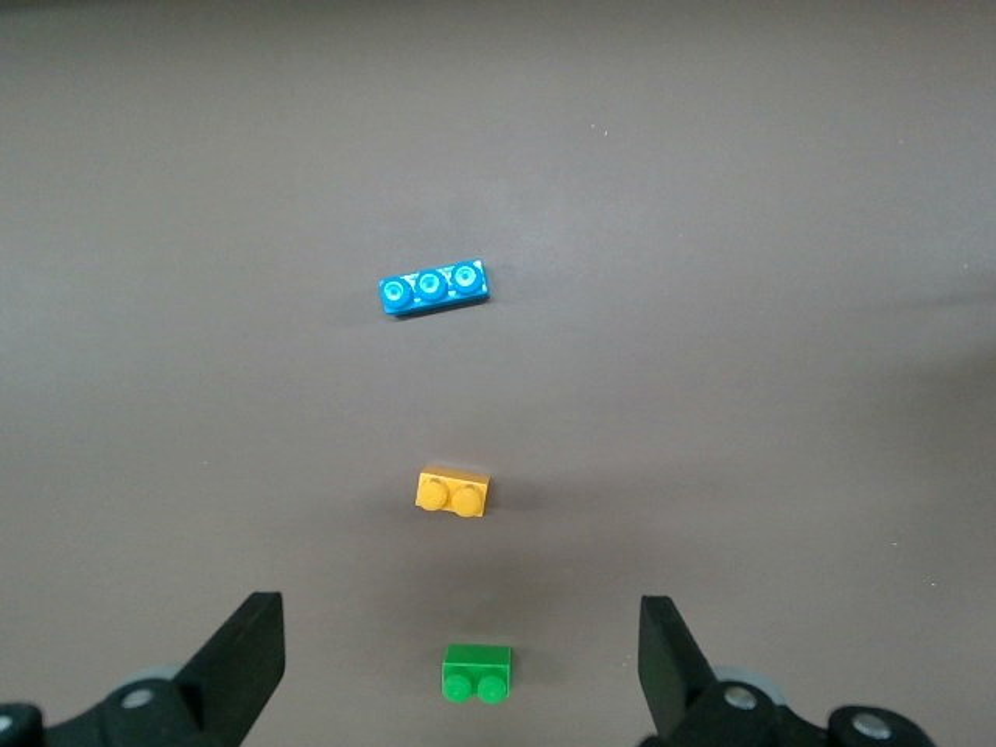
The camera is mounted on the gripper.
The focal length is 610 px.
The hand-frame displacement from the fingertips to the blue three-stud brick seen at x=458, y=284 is 3.0 cm left, 11.4 cm up and 38.1 cm forward.
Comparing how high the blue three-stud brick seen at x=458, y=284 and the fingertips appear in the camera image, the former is higher.
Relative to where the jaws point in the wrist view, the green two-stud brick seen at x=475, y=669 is 23.9 cm down.
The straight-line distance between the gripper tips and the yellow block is 38.7 cm.
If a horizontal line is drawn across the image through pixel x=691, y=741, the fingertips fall above it.
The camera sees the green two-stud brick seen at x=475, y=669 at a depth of 55.5 cm.
